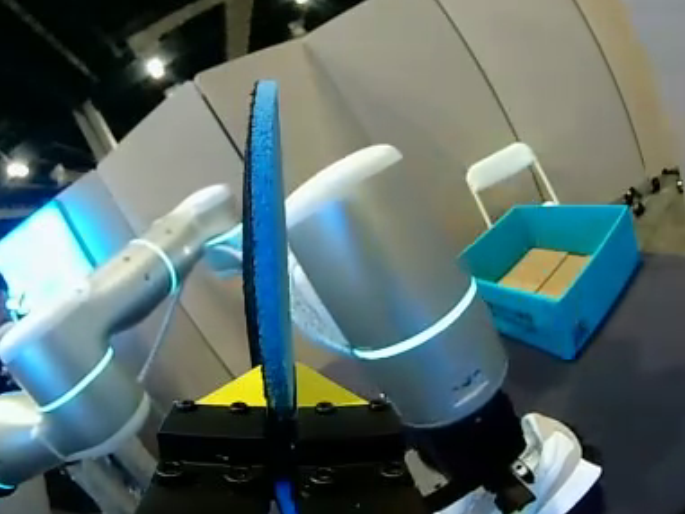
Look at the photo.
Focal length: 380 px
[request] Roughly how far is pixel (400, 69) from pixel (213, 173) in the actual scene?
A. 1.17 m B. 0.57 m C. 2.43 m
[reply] A
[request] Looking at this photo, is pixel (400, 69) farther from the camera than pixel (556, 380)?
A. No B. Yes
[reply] B
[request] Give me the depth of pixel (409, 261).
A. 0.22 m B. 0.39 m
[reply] A
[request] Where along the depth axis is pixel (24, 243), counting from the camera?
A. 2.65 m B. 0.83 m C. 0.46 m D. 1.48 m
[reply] D
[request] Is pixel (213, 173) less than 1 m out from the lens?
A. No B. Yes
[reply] A
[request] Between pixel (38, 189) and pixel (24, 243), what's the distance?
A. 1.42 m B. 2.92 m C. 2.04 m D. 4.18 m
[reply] D
